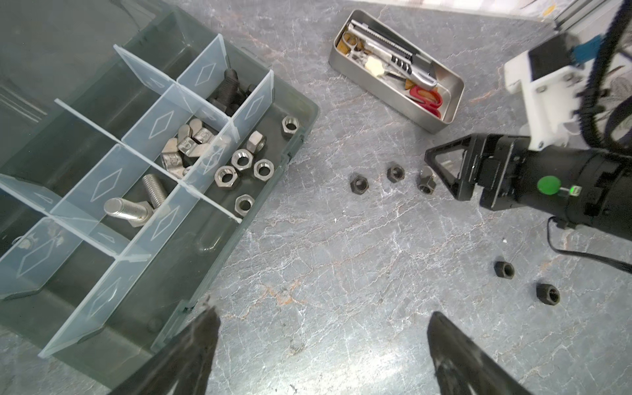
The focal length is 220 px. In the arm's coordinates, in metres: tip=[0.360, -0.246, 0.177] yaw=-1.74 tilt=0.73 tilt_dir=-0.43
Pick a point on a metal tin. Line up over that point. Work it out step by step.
Metal tin: at (451, 84)
Spot straight below the gripper: (287, 278)
Gap right in the image ≈ 0.247 m
Gap up in the image ≈ 0.267 m
Image right, in the arm's axes = (cos(yaw), sin(yaw)) = (cos(-1.74), sin(-1.74)) = (-0.168, -0.986)
Image up, in the arm's axes = (-sin(yaw), cos(yaw)) = (0.986, -0.168)
Move = gap right * image right + gap up * image up = 0.247 * (-0.168, -0.986) + 0.267 * (0.986, -0.168) = (0.222, -0.288) m
Goal = tip + move = (0.360, -0.246) + (0.222, -0.288) = (0.582, -0.534) m
Distance to move = sqrt(0.222^2 + (-0.288)^2) = 0.364 m
Lined up before the move (within 0.02 m)? 0.364 >= 0.02, so no
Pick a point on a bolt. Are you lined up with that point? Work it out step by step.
Bolt: at (156, 192)
Spot straight below the gripper: (287, 278)
Gap right in the image ≈ -0.139 m
Gap up in the image ≈ 0.085 m
Image right, in the arm's axes = (cos(yaw), sin(yaw)) = (cos(-1.74), sin(-1.74)) = (-0.168, -0.986)
Image up, in the arm's axes = (-sin(yaw), cos(yaw)) = (0.986, -0.168)
Move = gap right * image right + gap up * image up = -0.139 * (-0.168, -0.986) + 0.085 * (0.986, -0.168) = (0.107, 0.123) m
Goal = tip + move = (0.360, -0.246) + (0.107, 0.123) = (0.467, -0.123) m
Distance to move = sqrt(0.107^2 + 0.123^2) = 0.163 m
Lined up (within 0.02 m)? 0.163 >= 0.02, so no
